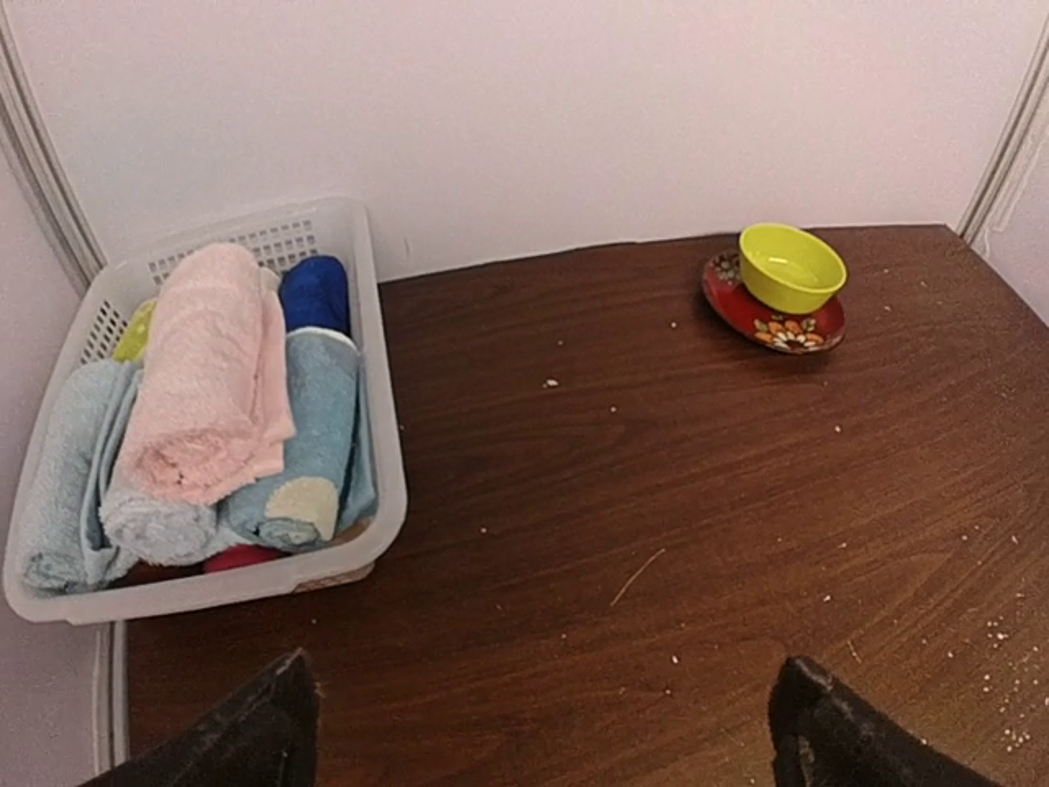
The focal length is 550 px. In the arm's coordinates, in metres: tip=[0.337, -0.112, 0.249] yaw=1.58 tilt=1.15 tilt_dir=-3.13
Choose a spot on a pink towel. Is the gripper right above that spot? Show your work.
Pink towel: pixel (208, 427)
Where the gripper would land: (538, 775)
Error right in the picture ≈ -0.143 m
Error up in the picture ≈ 0.108 m
Picture right, in the arm's axes = (cos(yaw), sin(yaw)) = (cos(1.58), sin(1.58)) = (-0.009, 1.000)
Picture up, in the arm's axes = (-sin(yaw), cos(yaw)) = (-1.000, -0.009)
Move = error right × picture right + error up × picture up = -0.143 × (-0.009, 1.000) + 0.108 × (-1.000, -0.009) = (-0.107, -0.144) m
New position = tip + move = (0.337, -0.112) + (-0.107, -0.144) = (0.230, -0.256) m
Distance to move = √((-0.107)² + (-0.144)²) = 0.179 m
Lined up (within 0.02 m)? 0.179 ≥ 0.02, so no
